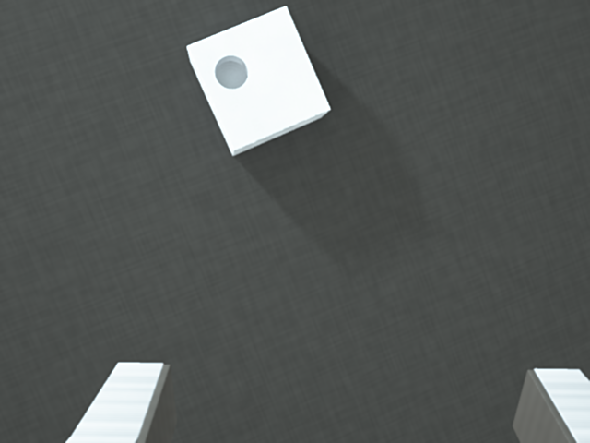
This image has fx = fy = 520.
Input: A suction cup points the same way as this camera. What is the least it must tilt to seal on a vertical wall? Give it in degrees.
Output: 82°
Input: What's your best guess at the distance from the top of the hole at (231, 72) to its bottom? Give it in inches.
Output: 0.5 inches
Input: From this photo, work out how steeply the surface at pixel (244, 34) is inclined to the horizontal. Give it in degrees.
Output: 0°
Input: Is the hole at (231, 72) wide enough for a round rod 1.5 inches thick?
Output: no
